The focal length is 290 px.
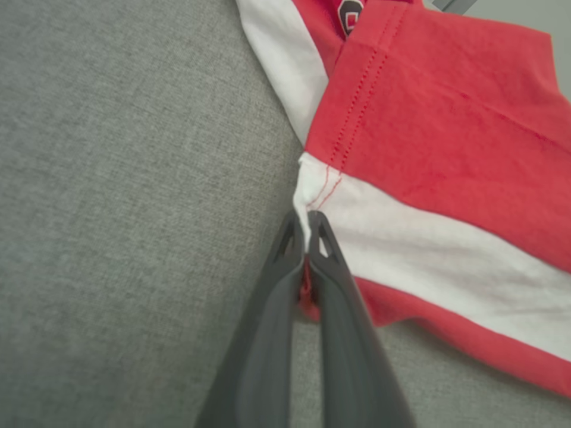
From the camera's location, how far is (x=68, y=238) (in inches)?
3.36

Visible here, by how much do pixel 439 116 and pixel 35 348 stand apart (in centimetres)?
16.4

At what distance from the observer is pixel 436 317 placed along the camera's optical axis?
116mm

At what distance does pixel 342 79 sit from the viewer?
121 mm

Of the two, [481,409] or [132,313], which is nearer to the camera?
[132,313]

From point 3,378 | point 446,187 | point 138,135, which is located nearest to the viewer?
point 3,378

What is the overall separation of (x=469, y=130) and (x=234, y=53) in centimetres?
11.4

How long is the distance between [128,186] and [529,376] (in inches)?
7.28

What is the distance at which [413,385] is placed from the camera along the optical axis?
4.54 inches

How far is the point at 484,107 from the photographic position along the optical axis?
131 mm

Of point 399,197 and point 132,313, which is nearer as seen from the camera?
point 132,313

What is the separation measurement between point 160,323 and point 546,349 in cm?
16.6

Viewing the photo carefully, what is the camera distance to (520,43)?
126 mm

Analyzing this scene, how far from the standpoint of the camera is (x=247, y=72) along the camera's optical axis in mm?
128

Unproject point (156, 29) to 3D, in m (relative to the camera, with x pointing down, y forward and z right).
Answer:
(-0.077, 0.117, -0.053)

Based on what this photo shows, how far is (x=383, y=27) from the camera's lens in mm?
123

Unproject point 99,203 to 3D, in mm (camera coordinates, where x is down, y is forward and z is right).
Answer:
(-3, 91, -57)

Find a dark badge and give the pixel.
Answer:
[350, 11]
